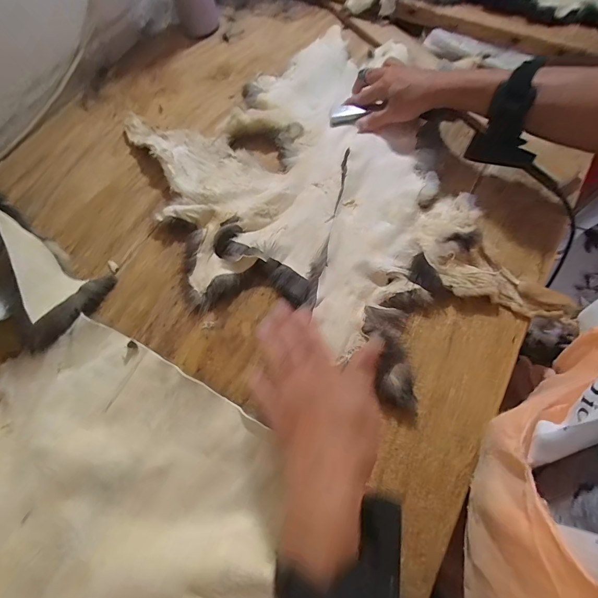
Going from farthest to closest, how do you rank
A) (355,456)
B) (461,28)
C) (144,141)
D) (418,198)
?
(461,28) → (144,141) → (418,198) → (355,456)

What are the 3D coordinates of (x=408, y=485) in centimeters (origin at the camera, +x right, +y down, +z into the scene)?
(9.7, 16.6, 31.4)

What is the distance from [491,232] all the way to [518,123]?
0.371ft

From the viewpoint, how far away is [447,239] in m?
0.375

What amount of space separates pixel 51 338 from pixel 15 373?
51 millimetres

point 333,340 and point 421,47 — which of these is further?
point 421,47

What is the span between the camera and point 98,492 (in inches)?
12.18

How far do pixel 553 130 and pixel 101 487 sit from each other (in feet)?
1.768

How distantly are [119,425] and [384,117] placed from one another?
1.512ft

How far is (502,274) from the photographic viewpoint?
0.374 metres

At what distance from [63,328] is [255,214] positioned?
239 millimetres

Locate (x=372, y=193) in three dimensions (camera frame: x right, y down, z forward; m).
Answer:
(0.088, -0.126, 0.423)

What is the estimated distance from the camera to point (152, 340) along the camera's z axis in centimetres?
38.3

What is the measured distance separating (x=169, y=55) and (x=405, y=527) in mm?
719

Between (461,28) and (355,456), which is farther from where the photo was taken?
(461,28)

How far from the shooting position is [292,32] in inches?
21.94

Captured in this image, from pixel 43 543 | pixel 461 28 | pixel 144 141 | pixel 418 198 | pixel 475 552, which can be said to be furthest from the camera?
pixel 461 28

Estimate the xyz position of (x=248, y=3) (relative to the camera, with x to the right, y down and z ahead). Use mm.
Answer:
(-90, -521, 624)

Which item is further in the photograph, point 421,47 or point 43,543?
point 421,47

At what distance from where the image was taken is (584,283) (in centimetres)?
137.4

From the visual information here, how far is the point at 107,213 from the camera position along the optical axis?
0.463 metres

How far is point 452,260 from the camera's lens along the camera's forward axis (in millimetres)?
377

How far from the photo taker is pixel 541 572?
19.9 centimetres
